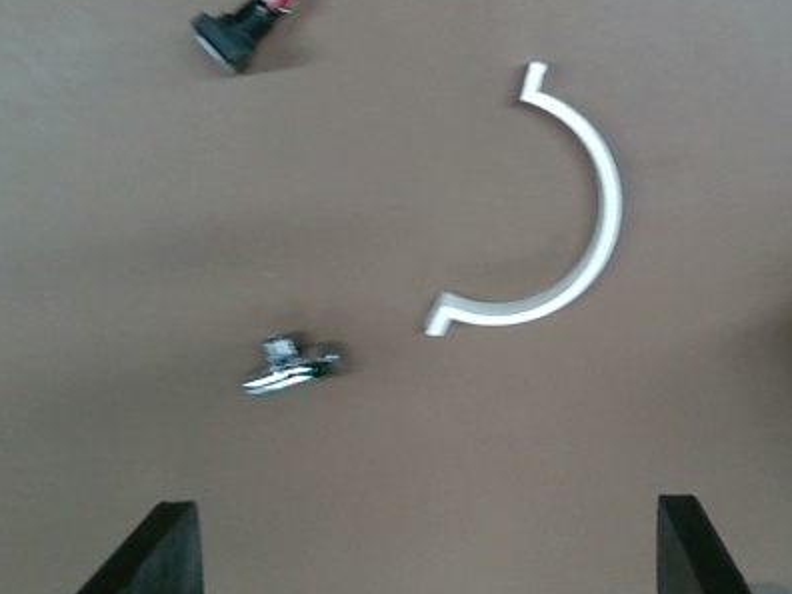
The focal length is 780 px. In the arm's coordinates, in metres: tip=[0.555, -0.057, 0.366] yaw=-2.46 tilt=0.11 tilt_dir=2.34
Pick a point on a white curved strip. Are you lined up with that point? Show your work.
White curved strip: at (451, 309)
Spot straight below the gripper: (461, 209)
Gap right in the image ≈ -0.009 m
Gap up in the image ≈ -0.065 m
Image right, in the arm's axes = (cos(yaw), sin(yaw)) = (cos(-2.46), sin(-2.46)) = (-0.777, -0.630)
Image up, in the arm's axes = (-sin(yaw), cos(yaw)) = (0.630, -0.777)
Move = gap right × image right + gap up × image up = -0.009 × (-0.777, -0.630) + (-0.065) × (0.630, -0.777) = (-0.034, 0.056) m
Goal = tip + move = (0.555, -0.057) + (-0.034, 0.056) = (0.521, -0.001) m
Length of the move = √((-0.034)² + 0.056²) = 0.066 m
Lined up (within 0.02 m)? 0.066 ≥ 0.02, so no
